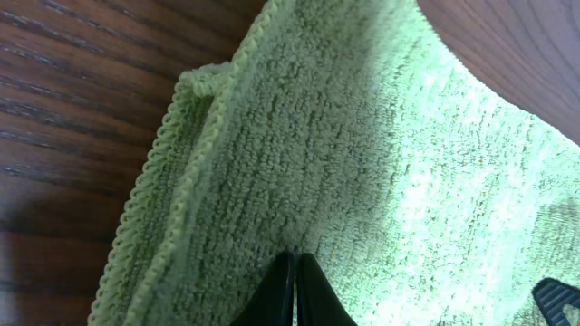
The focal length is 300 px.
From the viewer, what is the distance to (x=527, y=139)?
171 millimetres

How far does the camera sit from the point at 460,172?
138 mm

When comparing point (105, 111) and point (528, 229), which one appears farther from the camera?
point (528, 229)

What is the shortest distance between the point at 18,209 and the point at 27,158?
0.011 m

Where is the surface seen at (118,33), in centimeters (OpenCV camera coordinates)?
(-3.9, -2.9, 6.6)

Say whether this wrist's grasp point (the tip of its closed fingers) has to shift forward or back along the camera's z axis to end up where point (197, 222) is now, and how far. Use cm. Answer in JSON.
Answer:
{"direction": "back", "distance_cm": 1.9}

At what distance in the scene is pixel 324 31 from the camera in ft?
0.299

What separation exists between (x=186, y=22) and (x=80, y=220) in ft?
0.175

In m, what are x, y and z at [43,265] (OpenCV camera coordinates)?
(-0.055, 0.023, 0.064)

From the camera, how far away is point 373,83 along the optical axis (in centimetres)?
10.4

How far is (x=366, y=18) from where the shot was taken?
0.097 meters

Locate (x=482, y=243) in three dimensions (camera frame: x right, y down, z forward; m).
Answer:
(0.101, 0.043, 0.156)

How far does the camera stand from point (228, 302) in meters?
0.085

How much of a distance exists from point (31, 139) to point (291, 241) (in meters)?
0.069

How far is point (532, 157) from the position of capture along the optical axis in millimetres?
174

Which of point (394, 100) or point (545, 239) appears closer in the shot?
point (394, 100)

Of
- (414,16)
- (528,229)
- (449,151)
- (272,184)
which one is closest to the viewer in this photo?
(272,184)

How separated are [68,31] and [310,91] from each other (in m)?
0.061

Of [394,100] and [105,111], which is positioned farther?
[394,100]

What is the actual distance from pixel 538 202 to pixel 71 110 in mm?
240

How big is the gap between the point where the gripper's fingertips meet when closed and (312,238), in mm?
12

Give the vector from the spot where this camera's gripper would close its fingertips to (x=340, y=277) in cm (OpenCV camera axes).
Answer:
(1.8, 0.7, 1.0)

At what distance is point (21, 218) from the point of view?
0.200 feet

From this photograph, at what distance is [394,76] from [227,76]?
0.065m

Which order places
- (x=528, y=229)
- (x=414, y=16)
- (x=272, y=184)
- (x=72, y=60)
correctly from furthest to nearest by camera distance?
1. (x=528, y=229)
2. (x=414, y=16)
3. (x=272, y=184)
4. (x=72, y=60)

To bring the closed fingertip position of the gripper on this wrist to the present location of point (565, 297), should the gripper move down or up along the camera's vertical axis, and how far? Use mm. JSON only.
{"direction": "down", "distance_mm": 50}

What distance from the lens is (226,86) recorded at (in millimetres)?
72
